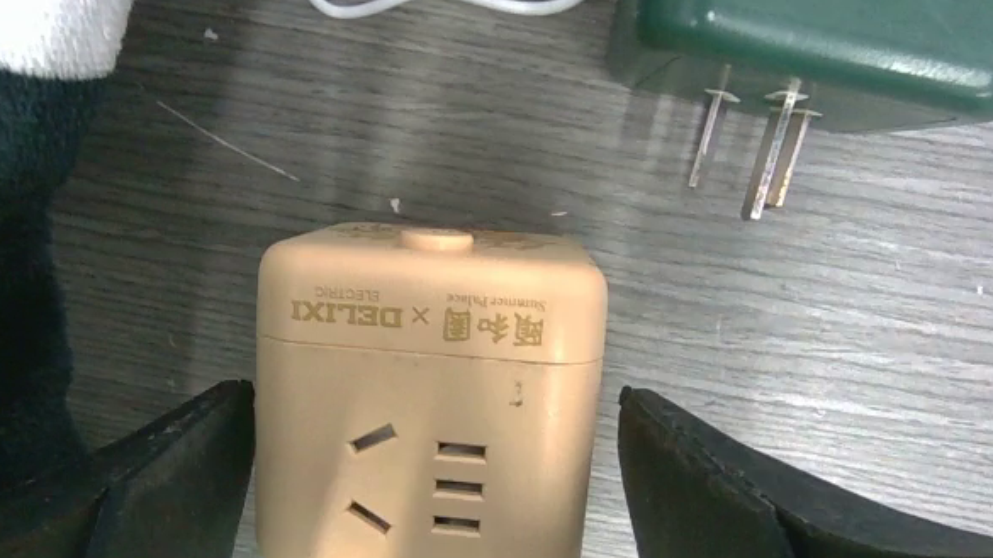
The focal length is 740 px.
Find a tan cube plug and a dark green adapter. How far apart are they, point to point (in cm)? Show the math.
Tan cube plug: at (433, 328), depth ≈ 11.2 cm
Dark green adapter: at (839, 16), depth ≈ 10.1 cm
Offset across the image ≈ 7.1 cm
Depth offset = 11.2 − 10.1 = 1.1 cm
Distance = √(offset across the image² + depth offset²) = √(7.1² + 1.1²) = 7.2 cm
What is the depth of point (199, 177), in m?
0.171
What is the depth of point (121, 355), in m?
0.181
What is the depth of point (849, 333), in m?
0.163
